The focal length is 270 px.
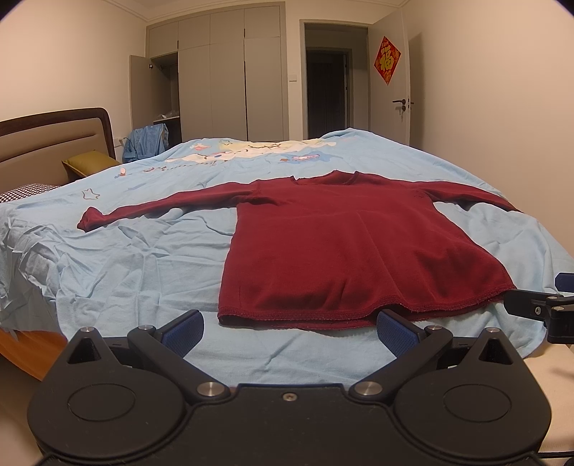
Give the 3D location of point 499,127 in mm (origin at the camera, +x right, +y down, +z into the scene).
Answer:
(1426, -815, 1308)

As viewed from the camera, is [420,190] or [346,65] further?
[346,65]

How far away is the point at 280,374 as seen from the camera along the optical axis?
204 mm

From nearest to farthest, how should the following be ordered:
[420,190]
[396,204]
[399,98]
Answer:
[396,204] < [420,190] < [399,98]

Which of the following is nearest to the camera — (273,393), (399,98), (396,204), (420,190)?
(273,393)

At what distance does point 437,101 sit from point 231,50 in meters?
2.240

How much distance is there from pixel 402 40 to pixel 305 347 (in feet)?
8.793

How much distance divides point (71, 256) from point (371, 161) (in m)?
0.891

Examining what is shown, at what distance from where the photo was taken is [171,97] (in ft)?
9.957

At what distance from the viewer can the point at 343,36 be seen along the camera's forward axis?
3.055 m

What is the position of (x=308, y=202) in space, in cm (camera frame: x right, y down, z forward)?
(3.0, -8.1, 49.7)

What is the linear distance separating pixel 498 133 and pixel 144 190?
2055mm

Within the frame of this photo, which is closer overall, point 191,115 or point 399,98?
point 399,98

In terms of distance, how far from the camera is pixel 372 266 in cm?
30.7

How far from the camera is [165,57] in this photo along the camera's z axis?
2.414m

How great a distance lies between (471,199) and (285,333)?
0.538m

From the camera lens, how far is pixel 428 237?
13.89 inches

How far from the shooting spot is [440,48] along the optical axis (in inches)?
65.84

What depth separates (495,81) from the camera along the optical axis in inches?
46.74

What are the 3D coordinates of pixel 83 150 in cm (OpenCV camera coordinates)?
(-154.7, -71.7, 146.8)

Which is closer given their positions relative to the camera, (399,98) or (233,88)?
(399,98)

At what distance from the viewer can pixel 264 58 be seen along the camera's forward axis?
245.4 cm

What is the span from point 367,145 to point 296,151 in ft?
1.185
